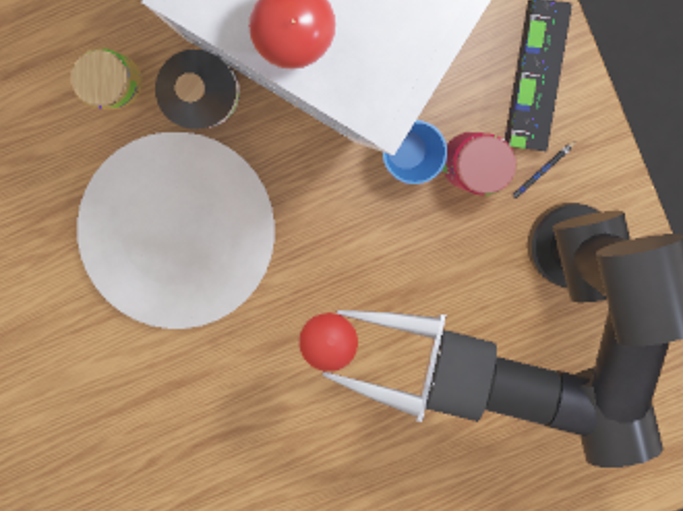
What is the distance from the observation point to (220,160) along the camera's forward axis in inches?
59.43

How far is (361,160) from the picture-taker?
153.4 centimetres

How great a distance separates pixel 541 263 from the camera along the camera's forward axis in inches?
60.13

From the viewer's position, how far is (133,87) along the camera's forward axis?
1419mm

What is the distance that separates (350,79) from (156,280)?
59.3 cm

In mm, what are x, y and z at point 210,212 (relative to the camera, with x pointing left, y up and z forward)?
(172, 57, 1526)

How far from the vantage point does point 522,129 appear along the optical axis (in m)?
1.501

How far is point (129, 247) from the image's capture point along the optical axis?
5.006 ft

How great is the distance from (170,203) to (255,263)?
0.136 metres

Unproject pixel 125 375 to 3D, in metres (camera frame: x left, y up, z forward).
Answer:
(0.287, -0.160, 1.550)

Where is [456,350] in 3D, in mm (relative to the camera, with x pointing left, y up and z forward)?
(-122, -101, 1288)

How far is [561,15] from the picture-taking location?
1.487 m

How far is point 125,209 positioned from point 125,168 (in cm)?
5.5

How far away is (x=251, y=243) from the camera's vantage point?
1.527 meters

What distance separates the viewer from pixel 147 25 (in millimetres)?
1497
